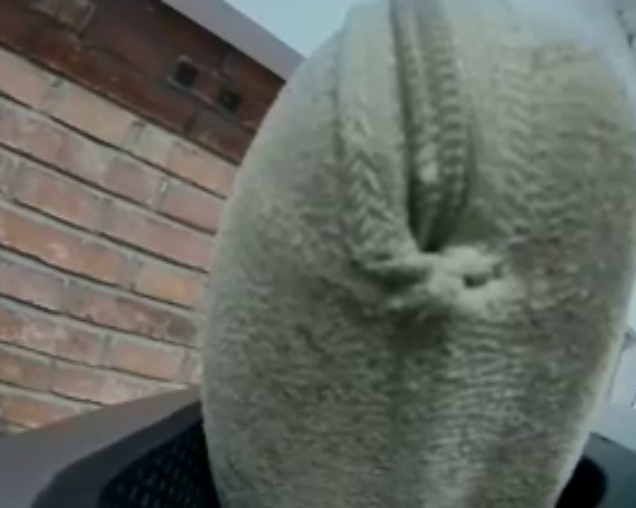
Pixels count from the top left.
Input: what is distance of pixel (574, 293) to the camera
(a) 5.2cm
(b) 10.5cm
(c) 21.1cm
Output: (a) 5.2cm
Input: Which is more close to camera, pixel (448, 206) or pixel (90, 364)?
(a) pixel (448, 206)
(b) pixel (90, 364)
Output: (a) pixel (448, 206)
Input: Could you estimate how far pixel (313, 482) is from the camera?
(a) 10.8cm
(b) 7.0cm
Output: (b) 7.0cm
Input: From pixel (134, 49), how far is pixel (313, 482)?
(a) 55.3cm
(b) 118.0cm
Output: (a) 55.3cm
